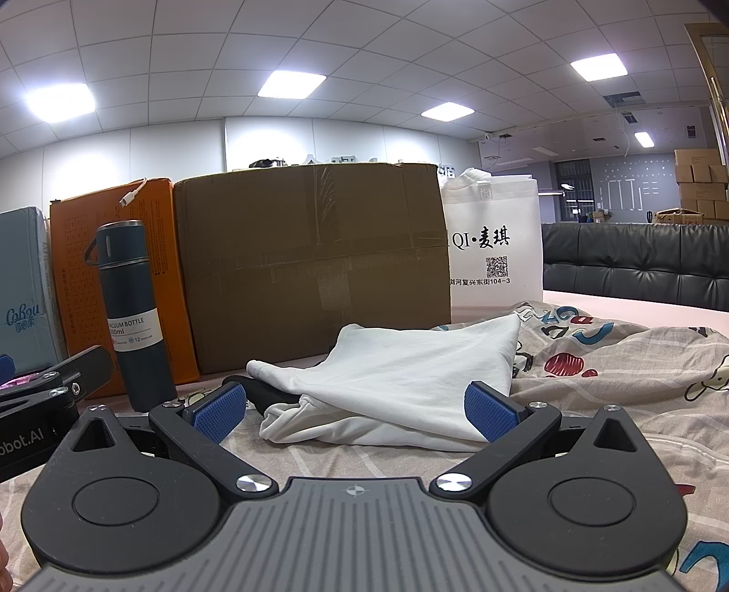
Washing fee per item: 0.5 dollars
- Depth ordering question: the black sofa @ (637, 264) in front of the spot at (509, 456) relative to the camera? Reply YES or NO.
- NO
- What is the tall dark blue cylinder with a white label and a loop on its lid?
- It is a vacuum bottle.
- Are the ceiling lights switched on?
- Yes, the ceiling lights are on.
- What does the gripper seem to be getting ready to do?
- It seems to be getting ready to handle the white cloth lying on the bed.
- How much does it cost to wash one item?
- It costs 0.5 dollars to wash one item.
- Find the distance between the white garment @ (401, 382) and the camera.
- The camera is 29.4 centimeters from the white garment @ (401, 382).
